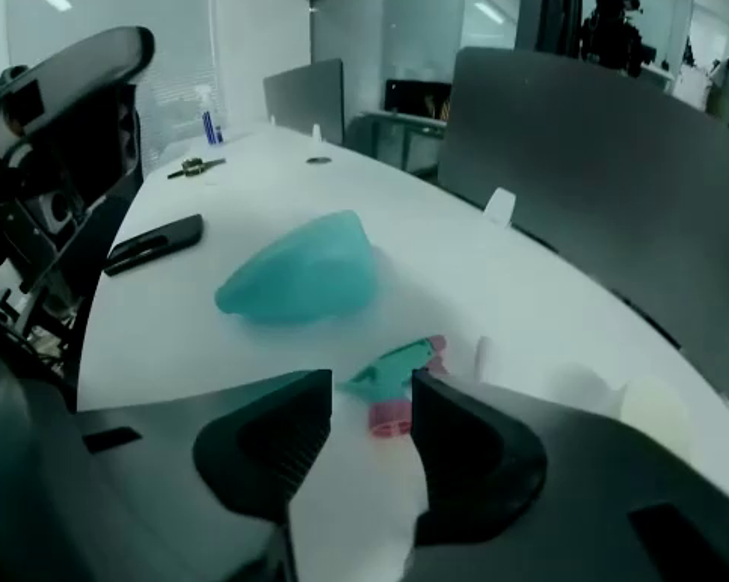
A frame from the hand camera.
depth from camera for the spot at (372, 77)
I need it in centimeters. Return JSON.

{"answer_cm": 115.5}

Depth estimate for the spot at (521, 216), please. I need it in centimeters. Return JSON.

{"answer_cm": 27.7}

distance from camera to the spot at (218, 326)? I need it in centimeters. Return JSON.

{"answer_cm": 19.9}

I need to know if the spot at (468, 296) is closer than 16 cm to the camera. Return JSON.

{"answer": false}

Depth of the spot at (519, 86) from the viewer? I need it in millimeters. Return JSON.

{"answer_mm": 182}

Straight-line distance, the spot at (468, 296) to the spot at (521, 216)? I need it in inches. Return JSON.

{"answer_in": 6.6}

